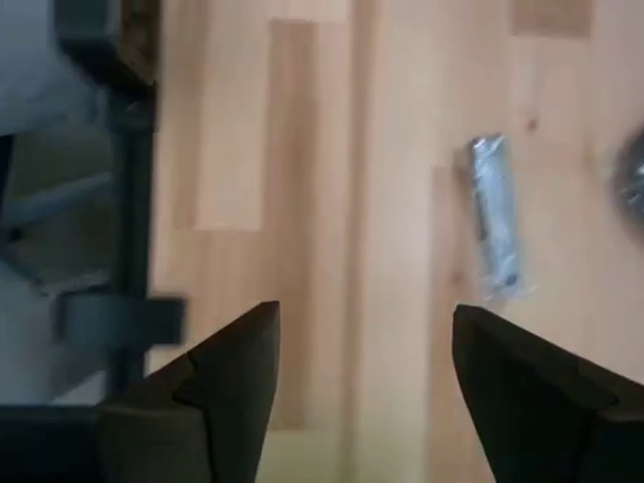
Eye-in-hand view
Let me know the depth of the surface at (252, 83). 22.4 cm from the camera.
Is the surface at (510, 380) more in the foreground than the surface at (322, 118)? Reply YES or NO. YES
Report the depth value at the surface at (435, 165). Depth: 22.8 cm.
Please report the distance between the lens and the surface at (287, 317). Estimated at 22.0 cm.
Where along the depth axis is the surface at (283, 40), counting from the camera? 22.5 cm from the camera.
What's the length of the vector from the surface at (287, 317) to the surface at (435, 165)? Roughly 10.9 cm.
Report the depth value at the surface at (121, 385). The surface at (121, 385) sits about 21.3 cm away.
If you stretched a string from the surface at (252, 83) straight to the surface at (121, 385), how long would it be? Best guess: 16.4 cm.
